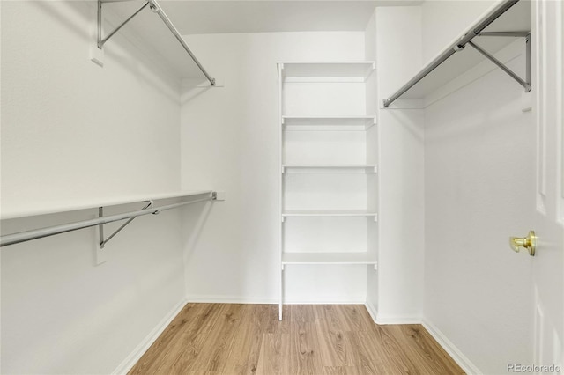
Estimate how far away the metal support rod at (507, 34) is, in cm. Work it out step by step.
Opposite edges: (477, 34), (530, 34)
Physical size ≈ 19.9 cm
Apparent size = 530 − 477 = 53 px
Focal length ≈ 260 px
Depth = focal length × physical size / apparent size = 260 × 19.9 / 53 = 97.6 cm
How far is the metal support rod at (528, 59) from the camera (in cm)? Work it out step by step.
Opposite edges: (528, 34), (528, 91)
Physical size ≈ 23.1 cm
Apparent size = 91 − 34 = 57 px
Depth = focal length × physical size / apparent size = 260 × 23.1 / 57 = 105.4 cm
